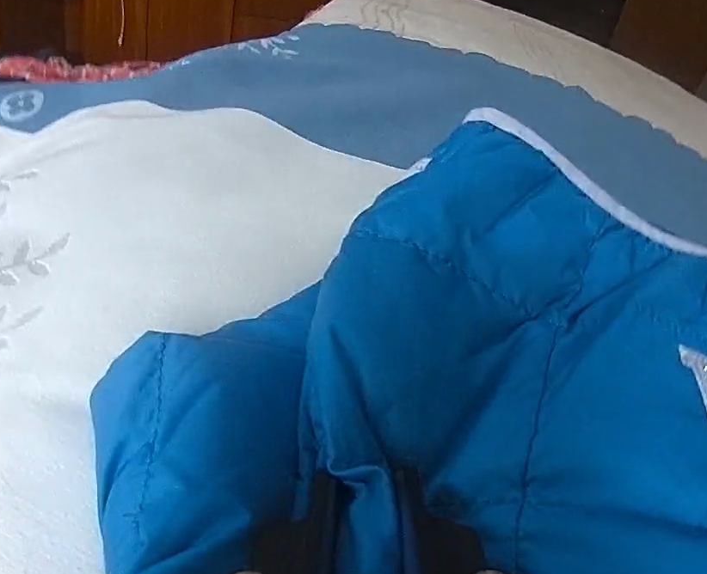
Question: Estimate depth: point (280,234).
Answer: around 8.2 inches

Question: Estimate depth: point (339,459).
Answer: around 4.5 inches

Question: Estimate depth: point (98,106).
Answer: around 11.0 inches

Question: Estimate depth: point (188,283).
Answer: around 7.1 inches

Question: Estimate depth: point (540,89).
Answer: around 17.7 inches

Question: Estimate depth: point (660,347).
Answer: around 6.5 inches

